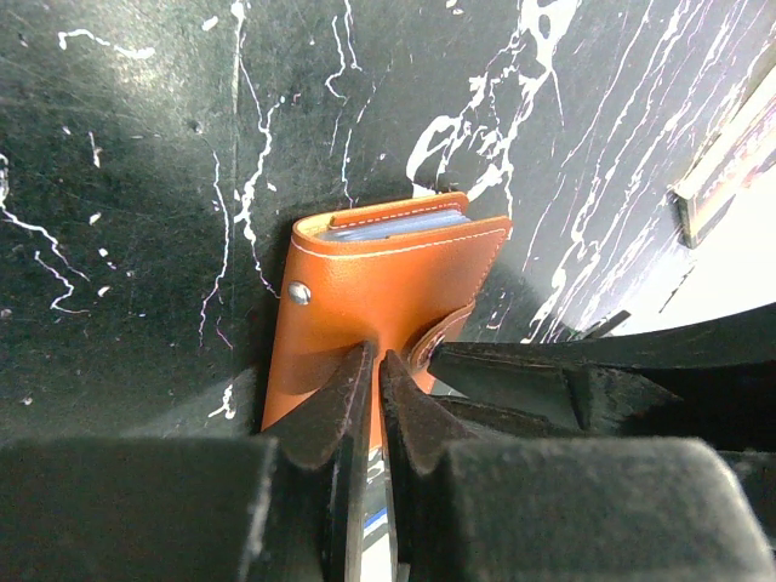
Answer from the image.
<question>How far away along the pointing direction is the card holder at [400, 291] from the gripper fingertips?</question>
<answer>The card holder at [400, 291]: 0.008 m.</answer>
